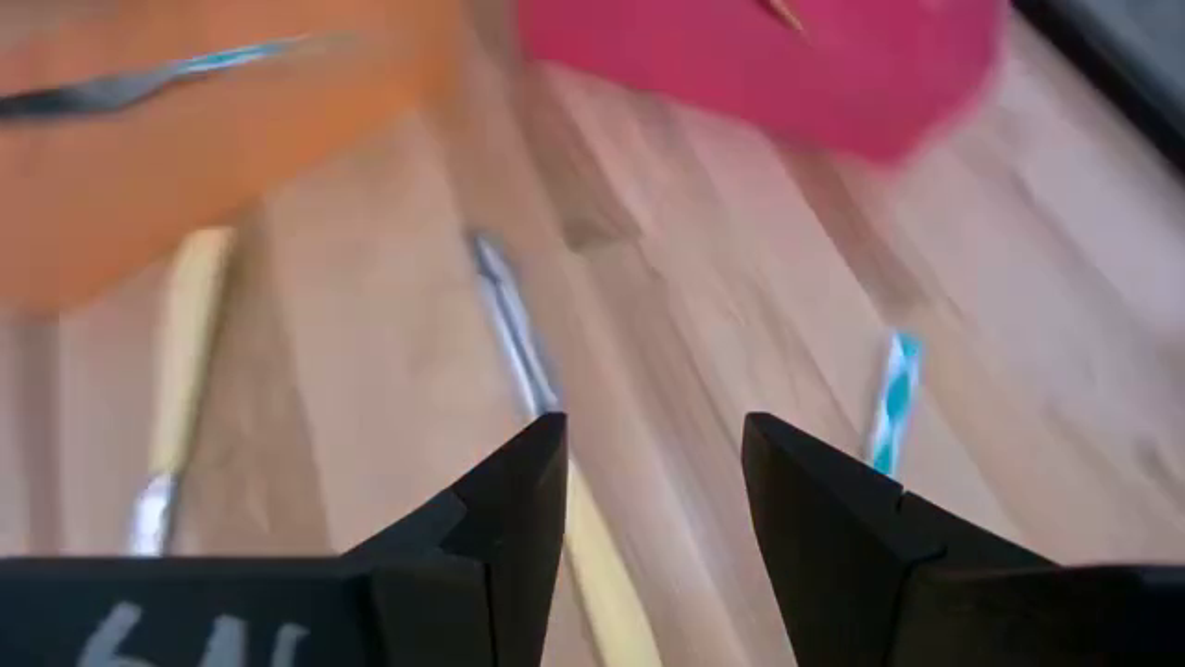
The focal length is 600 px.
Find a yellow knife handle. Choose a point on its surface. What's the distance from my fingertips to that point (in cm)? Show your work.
Where the fingertips would meet: pixel (657, 439), depth ≈ 10.9 cm
Yellow knife handle: pixel (204, 256), depth ≈ 26.0 cm
Ahead = object depth − fingertip depth = 26.0 − 10.9 = 15.1 cm
Right of the fingertips ≈ -18.5 cm
Down from the fingertips ≈ -5.4 cm
Distance = √(ahead² + right² + down²) = √(15.1² + (-18.5)² + (-5.4)²) = 24.5 cm
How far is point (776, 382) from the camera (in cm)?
27.7
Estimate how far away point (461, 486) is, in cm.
7.4
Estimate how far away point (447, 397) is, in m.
0.26
